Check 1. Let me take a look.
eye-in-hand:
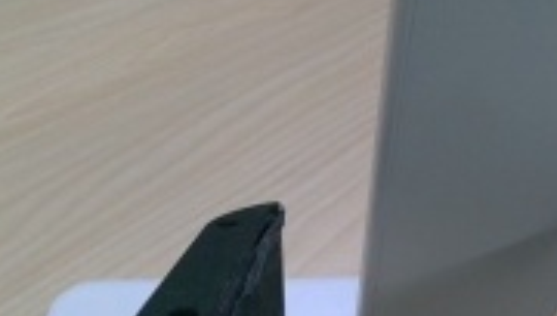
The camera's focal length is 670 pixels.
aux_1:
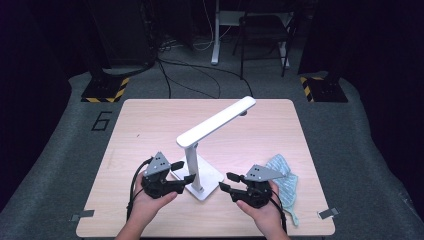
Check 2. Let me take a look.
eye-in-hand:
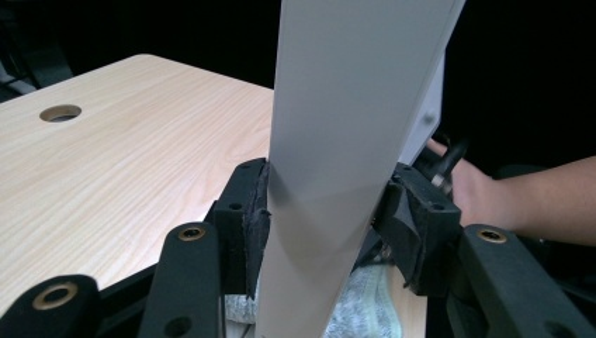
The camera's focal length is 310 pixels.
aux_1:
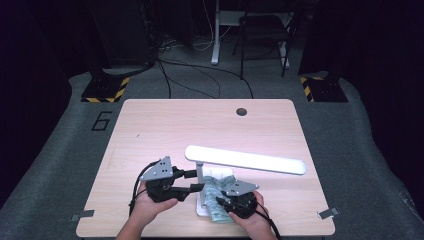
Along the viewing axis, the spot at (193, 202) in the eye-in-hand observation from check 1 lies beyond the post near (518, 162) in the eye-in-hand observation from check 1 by 22.6 cm.
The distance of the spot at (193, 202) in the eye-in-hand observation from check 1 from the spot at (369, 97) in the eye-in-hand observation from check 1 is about 12.5 cm.
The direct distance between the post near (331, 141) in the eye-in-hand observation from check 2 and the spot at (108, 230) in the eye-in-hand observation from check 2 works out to 28.6 cm.
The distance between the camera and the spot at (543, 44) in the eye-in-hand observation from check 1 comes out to 9.6 cm.
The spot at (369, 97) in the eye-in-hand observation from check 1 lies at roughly 39.5 cm from the camera.
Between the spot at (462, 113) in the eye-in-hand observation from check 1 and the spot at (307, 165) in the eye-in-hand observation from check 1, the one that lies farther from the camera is the spot at (307, 165) in the eye-in-hand observation from check 1.
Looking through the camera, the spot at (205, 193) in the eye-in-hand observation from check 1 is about 33.8 cm away.
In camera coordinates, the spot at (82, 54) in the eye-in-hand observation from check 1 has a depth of 42.9 cm.
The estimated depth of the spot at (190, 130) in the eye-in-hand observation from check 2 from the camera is 43.5 cm.
